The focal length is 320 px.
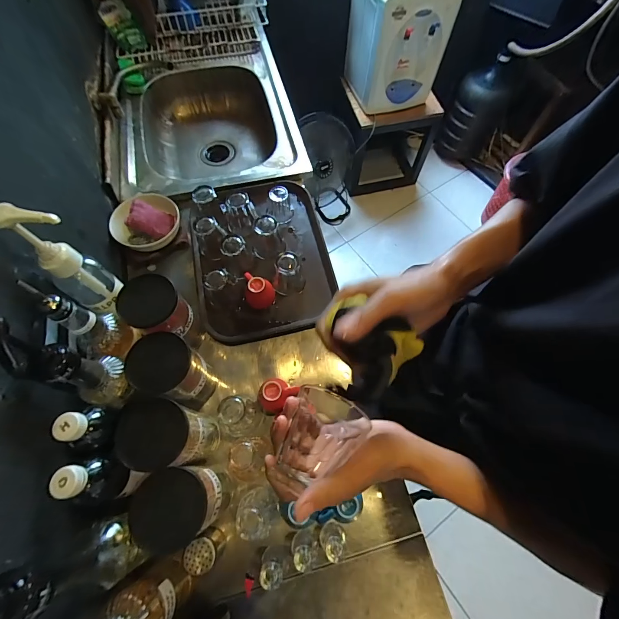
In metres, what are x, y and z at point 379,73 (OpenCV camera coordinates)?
(0.305, -1.030, 1.391)

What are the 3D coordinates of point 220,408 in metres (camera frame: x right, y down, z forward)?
(-0.152, 0.170, 0.546)

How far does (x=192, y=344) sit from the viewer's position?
65.9cm

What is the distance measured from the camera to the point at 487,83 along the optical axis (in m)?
1.594

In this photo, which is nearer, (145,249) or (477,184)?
(145,249)

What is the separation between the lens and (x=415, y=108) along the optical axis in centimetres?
150.0

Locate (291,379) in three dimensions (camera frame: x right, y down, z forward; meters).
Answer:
(-0.036, 0.140, 0.641)

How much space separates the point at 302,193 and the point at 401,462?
27.44 inches

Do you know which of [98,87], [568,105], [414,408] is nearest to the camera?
[414,408]

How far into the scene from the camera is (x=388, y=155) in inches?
70.58

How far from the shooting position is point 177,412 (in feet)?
1.523

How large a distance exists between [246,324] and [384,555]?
0.484 meters

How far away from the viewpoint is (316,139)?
4.708ft

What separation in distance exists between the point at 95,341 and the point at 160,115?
0.867m

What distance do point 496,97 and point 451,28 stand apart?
25.02 inches

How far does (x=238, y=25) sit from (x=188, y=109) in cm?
34.0

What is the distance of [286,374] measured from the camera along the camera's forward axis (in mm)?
645

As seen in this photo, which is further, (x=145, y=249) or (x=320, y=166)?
(x=320, y=166)

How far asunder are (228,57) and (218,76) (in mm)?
63

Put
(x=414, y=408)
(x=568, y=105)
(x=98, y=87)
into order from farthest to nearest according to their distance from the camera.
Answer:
(x=568, y=105), (x=98, y=87), (x=414, y=408)

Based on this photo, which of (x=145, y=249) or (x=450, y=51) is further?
(x=450, y=51)

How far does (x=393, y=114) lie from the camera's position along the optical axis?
58.17 inches

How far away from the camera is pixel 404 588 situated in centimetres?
50.6
